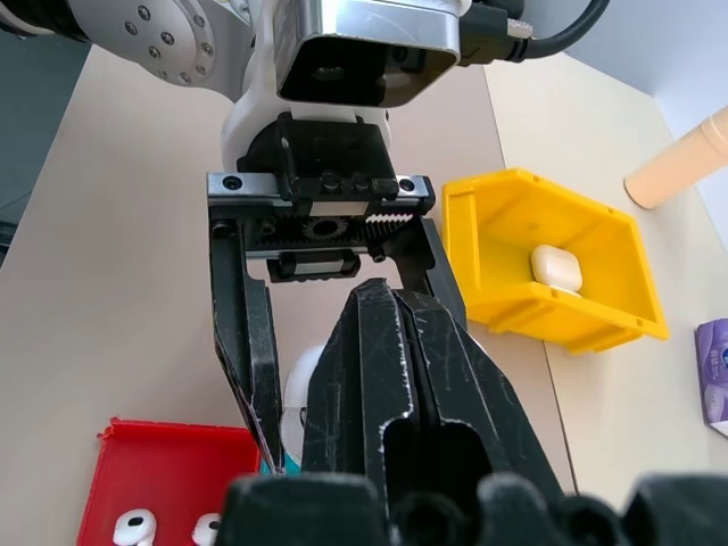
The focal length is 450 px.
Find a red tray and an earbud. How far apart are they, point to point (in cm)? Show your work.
Red tray: pixel (173, 471), depth ≈ 22.8 cm
Earbud: pixel (127, 528), depth ≈ 20.4 cm
Offset across the image ≈ 1.9 cm
Depth offset = 22.8 − 20.4 = 2.4 cm
Distance = √(offset across the image² + depth offset²) = √(1.9² + 2.4²) = 3.1 cm
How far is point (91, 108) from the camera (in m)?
0.307
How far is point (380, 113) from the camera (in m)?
0.155
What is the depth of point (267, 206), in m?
0.138
